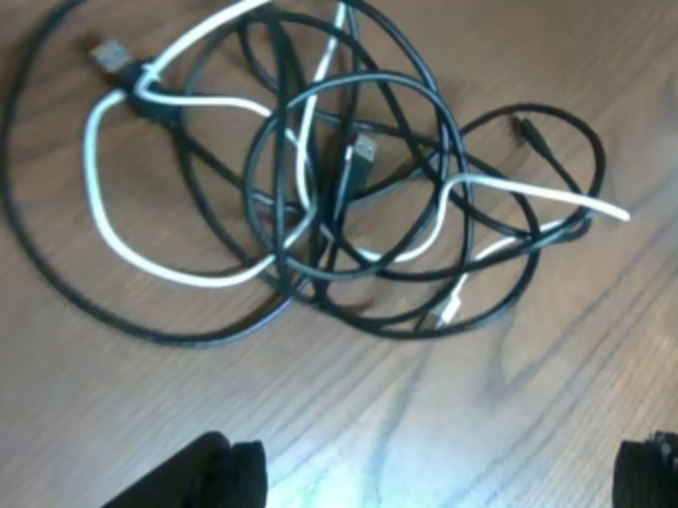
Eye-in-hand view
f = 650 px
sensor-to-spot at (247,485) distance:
0.106 metres
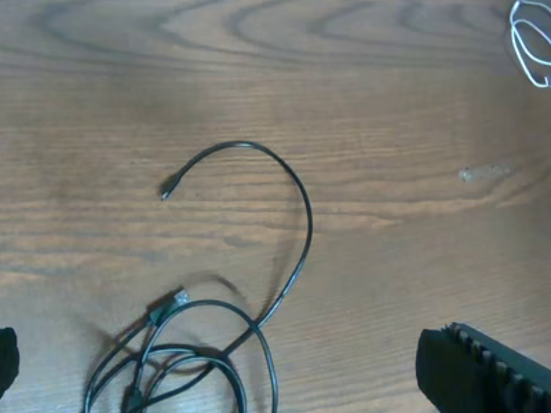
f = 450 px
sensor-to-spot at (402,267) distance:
0.509 metres
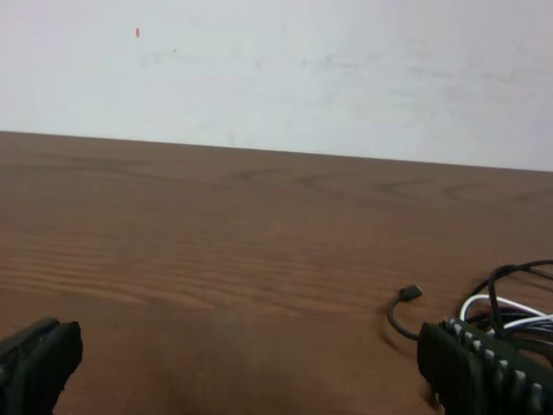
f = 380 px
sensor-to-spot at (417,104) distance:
0.586 metres
